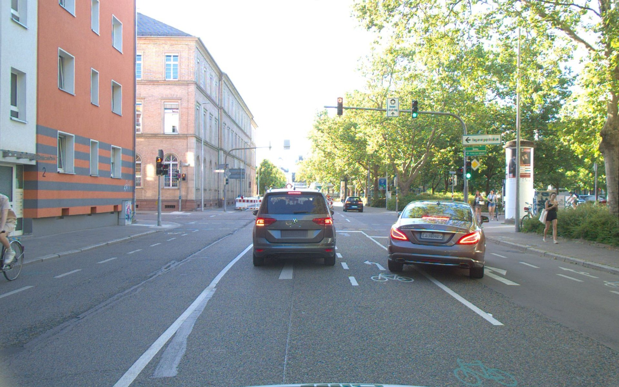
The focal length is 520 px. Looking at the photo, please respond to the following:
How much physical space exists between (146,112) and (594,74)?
116 feet

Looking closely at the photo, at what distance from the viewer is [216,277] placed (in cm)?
974

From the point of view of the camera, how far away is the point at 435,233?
9.42 meters

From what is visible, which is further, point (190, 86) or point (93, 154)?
point (190, 86)

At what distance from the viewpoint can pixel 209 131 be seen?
49791mm

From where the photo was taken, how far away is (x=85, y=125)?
65.8 feet

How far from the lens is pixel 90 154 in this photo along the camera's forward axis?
20.5 m

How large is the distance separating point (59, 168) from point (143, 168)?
25295 mm

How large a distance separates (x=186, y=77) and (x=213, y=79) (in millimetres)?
8837

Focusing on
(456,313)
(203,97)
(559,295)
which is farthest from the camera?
(203,97)

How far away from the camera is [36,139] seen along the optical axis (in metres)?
16.5

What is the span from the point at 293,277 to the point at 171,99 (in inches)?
1425

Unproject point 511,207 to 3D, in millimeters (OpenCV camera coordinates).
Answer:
(10269, 850, 27119)

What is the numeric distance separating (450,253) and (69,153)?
15.3 metres

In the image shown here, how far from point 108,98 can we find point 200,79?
23568mm

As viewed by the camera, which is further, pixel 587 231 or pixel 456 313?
pixel 587 231

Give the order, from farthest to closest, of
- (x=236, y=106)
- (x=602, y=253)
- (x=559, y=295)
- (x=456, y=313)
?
(x=236, y=106)
(x=602, y=253)
(x=559, y=295)
(x=456, y=313)

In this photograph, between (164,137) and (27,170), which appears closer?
(27,170)

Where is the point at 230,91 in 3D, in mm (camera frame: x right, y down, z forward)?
(-9942, -11137, 61212)

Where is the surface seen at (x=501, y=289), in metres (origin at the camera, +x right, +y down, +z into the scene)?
(3.13, 1.58, 8.69)

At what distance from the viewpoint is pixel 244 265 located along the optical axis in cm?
1134

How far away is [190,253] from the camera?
13.9 m

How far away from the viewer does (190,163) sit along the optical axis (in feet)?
140
